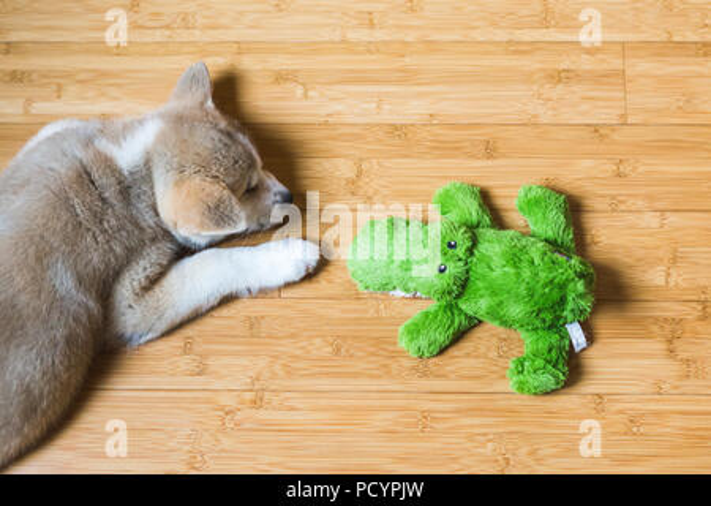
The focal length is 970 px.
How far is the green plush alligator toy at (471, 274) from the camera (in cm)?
93.4
